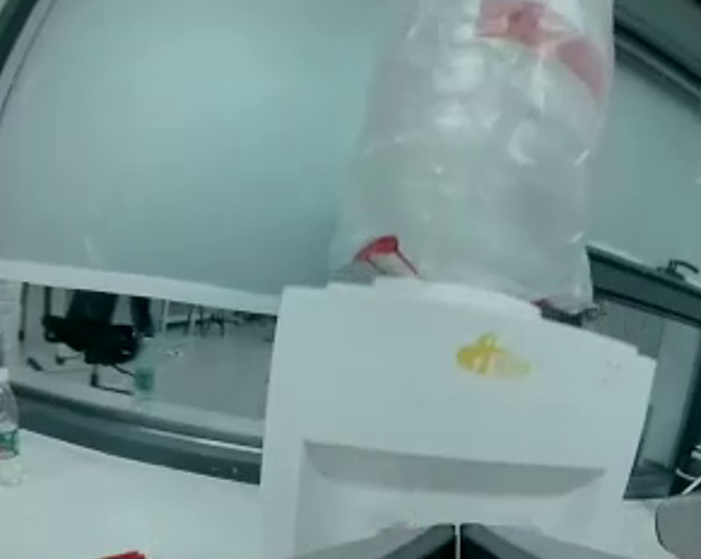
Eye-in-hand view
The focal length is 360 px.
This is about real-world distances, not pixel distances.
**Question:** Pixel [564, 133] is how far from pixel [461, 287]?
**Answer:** 0.167 m

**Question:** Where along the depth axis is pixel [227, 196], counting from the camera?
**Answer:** 0.892 m

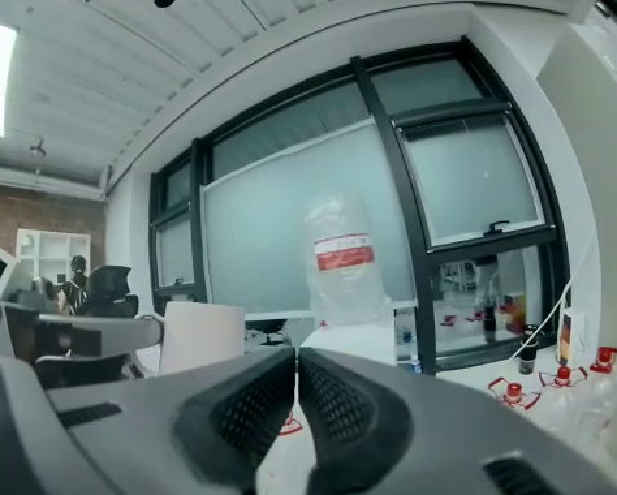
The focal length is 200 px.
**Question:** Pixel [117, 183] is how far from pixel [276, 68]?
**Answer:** 2.718 m

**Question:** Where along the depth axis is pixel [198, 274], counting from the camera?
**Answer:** 1.553 m

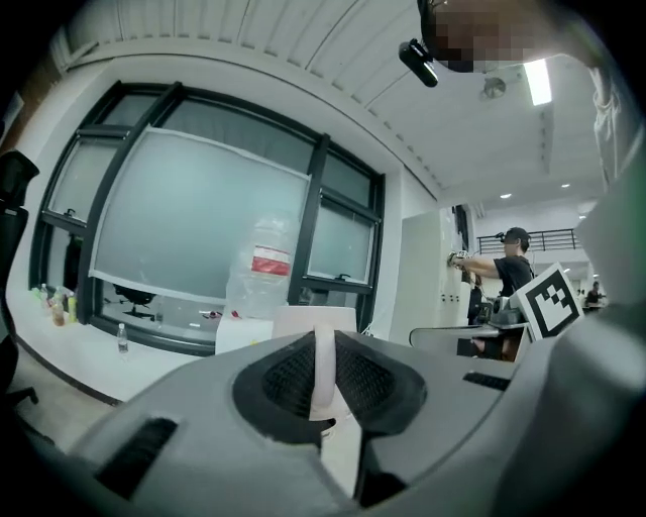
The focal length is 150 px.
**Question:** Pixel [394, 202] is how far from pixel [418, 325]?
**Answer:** 1.336 m

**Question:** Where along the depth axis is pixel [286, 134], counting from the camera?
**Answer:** 1.322 m

